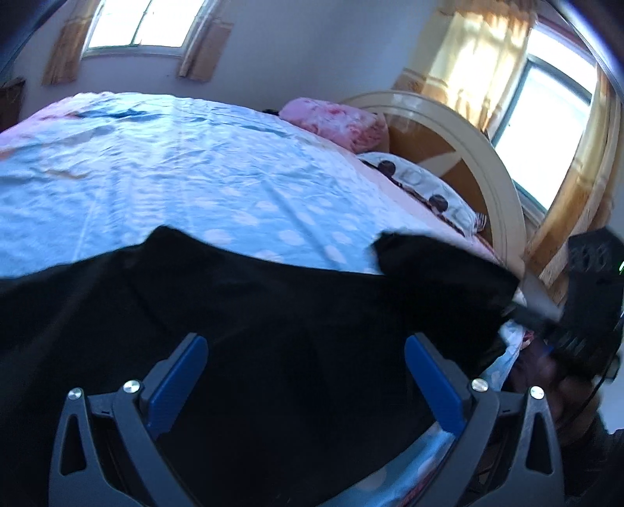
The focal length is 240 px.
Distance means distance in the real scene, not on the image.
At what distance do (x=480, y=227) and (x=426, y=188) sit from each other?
0.412m

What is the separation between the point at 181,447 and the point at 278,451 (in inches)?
2.16

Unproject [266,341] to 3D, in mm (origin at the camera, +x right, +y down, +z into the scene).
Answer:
(-26, 53, 158)

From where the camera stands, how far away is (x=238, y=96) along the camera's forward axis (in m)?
1.754

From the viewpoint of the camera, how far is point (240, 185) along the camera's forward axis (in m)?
0.347

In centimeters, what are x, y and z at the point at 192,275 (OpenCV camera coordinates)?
(-8.3, 0.7, 16.3)

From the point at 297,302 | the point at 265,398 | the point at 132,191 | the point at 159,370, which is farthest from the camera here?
the point at 132,191

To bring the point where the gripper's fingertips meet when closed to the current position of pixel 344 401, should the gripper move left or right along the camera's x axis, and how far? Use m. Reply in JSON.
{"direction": "right", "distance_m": 0.028}

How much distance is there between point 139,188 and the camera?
23.9cm

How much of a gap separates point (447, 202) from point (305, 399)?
3.037 ft

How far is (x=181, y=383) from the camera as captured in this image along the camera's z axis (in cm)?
7.5

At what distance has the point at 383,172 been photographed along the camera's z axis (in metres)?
0.935

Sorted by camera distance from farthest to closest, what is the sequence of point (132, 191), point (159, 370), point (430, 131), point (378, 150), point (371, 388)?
point (378, 150) > point (430, 131) > point (132, 191) > point (371, 388) > point (159, 370)

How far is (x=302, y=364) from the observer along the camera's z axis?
0.515 ft

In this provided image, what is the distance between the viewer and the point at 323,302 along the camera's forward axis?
210 millimetres

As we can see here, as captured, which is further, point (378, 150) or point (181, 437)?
point (378, 150)

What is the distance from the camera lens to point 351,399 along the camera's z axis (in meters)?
0.150

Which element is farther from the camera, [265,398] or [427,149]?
[427,149]

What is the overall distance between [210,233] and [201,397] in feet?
0.568

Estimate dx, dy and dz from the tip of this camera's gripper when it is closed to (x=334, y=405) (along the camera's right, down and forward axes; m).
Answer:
(0.020, 0.061, 0.012)

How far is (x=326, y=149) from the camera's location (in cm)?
85.4

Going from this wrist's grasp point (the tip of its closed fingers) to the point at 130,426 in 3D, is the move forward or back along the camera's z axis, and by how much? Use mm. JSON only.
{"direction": "back", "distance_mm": 90}

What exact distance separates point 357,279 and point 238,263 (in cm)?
12.4

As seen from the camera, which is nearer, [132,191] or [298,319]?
[298,319]

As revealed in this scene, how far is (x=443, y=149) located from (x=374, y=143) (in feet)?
1.418

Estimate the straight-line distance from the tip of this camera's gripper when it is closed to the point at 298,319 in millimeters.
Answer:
56

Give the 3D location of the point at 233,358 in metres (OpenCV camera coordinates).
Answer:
(-0.046, 0.059, 0.139)
